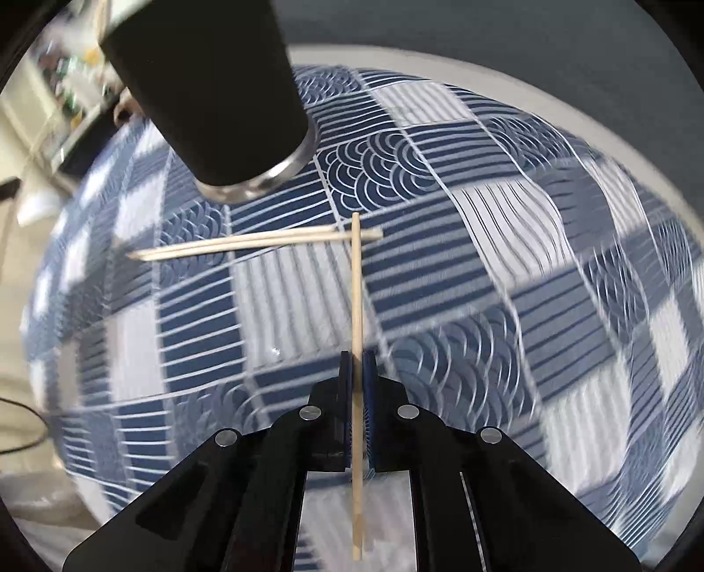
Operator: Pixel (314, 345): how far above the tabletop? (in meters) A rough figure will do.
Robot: 0.00
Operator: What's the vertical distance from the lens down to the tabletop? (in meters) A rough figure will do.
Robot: 0.14
